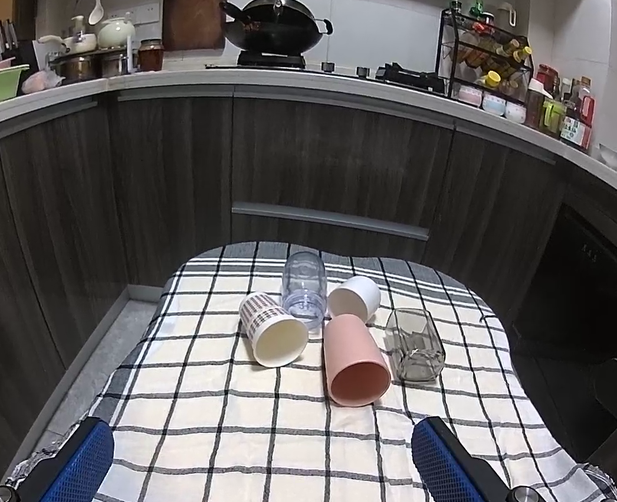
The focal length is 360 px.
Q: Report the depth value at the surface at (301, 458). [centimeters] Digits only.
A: 33.5
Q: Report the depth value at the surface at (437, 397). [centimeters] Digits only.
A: 43.8
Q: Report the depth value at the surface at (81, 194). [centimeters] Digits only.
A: 85.1
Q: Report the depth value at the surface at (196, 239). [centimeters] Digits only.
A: 112.1
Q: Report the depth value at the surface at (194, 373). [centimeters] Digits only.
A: 41.8
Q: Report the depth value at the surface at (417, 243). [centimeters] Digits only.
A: 108.5
